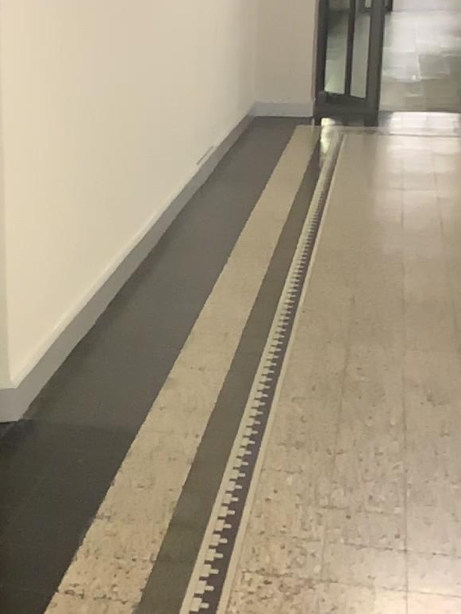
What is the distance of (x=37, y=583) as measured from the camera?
2.99 metres

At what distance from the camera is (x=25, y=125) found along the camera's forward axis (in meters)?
4.00

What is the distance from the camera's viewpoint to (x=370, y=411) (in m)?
4.15

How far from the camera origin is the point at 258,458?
3761 mm

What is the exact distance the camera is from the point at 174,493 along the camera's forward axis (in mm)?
3502
